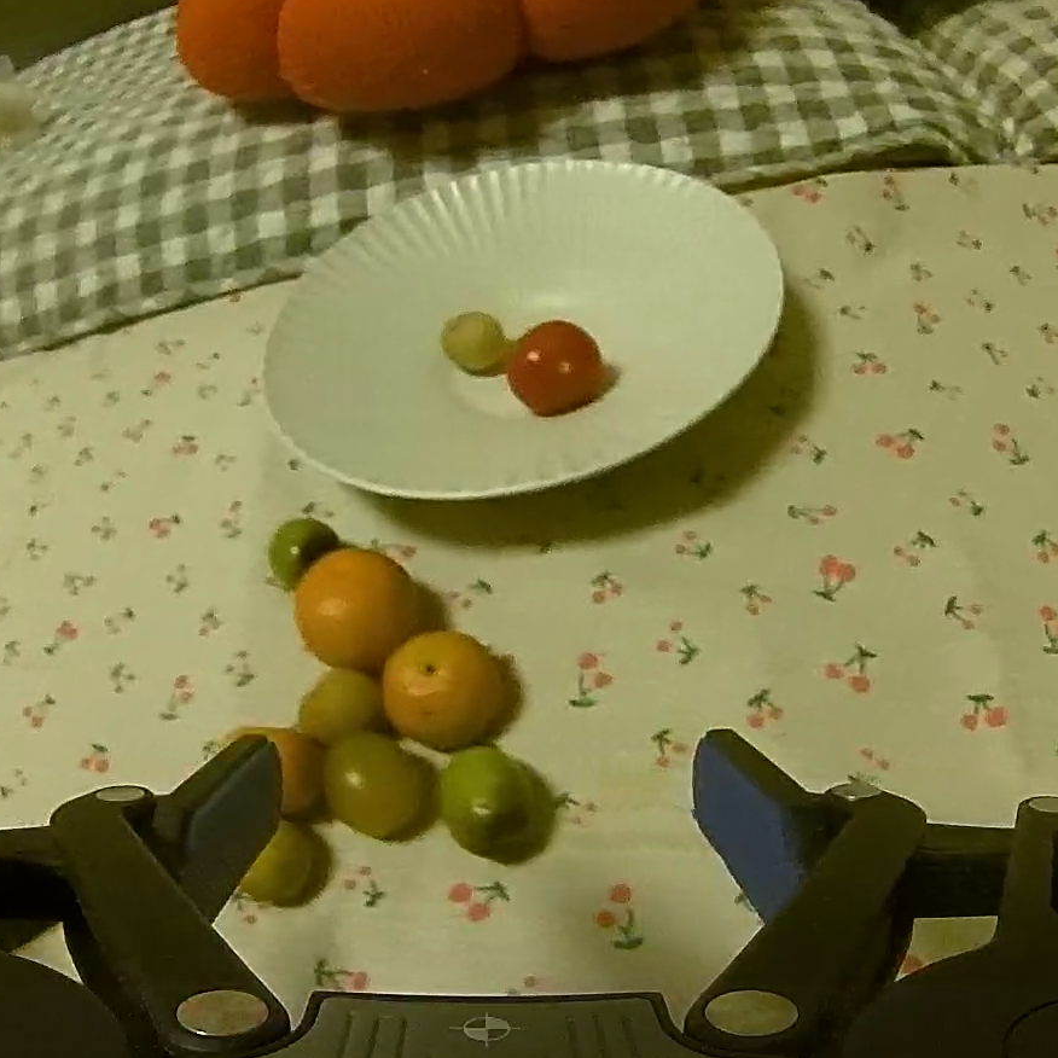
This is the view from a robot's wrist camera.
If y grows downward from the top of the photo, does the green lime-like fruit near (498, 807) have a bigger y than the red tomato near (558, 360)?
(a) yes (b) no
a

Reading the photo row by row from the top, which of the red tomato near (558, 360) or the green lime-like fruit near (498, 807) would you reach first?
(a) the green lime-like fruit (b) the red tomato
b

